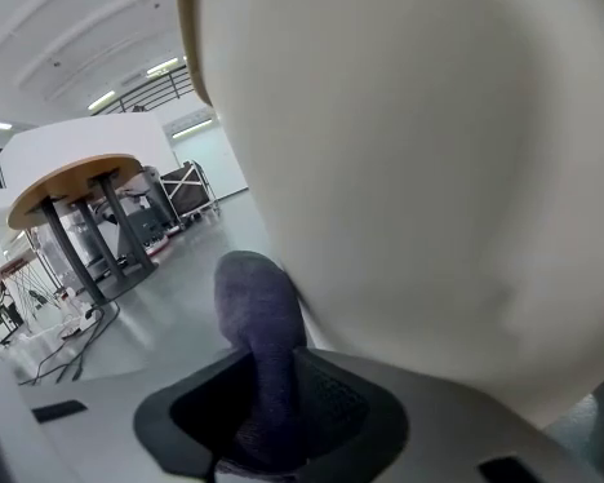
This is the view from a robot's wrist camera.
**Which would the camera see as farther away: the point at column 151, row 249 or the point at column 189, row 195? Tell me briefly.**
It would be the point at column 189, row 195.

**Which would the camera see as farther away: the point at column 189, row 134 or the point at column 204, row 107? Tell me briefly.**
It would be the point at column 189, row 134.

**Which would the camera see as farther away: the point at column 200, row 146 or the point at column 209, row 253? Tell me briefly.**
It would be the point at column 200, row 146.

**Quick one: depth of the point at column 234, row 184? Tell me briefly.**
Depth: 531 cm.

